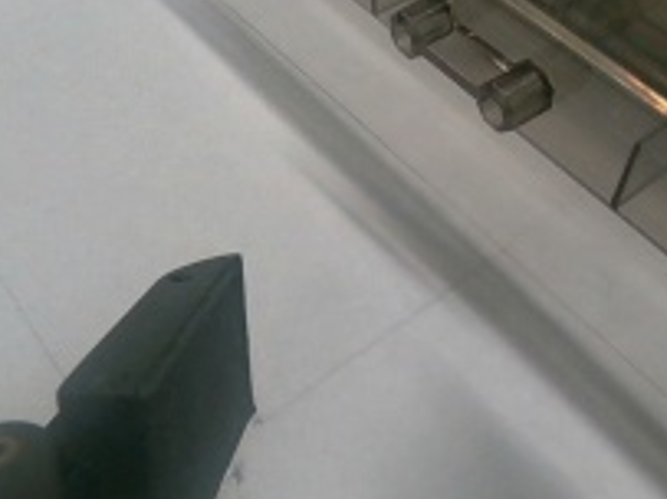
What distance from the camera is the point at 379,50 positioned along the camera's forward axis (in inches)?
8.16

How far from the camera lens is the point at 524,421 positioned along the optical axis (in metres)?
0.139

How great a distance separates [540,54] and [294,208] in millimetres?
72

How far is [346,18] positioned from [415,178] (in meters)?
0.067

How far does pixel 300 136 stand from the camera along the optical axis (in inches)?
7.37

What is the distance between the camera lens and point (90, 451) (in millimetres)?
62

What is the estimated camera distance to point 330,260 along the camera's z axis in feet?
0.538

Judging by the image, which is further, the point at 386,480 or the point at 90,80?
the point at 90,80

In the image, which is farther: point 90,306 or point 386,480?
point 90,306

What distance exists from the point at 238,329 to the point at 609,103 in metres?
0.074

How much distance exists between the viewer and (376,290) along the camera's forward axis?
159mm

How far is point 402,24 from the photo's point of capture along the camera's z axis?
138mm

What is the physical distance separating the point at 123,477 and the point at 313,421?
0.081m

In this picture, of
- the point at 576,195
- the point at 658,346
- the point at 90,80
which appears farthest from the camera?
the point at 90,80

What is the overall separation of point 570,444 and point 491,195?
0.212ft

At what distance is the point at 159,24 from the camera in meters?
0.216

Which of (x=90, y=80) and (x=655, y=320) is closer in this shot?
(x=655, y=320)

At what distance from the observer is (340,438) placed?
13.9 cm

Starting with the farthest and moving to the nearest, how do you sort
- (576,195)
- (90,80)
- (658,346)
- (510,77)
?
1. (90,80)
2. (576,195)
3. (658,346)
4. (510,77)

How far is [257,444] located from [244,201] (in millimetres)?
61

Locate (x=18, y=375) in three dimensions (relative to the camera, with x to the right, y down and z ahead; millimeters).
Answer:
(-63, 25, 150)

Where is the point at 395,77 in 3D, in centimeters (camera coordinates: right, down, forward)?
(1.8, -4.8, 20.0)

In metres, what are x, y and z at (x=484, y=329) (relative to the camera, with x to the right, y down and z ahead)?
(0.033, 0.017, 0.152)
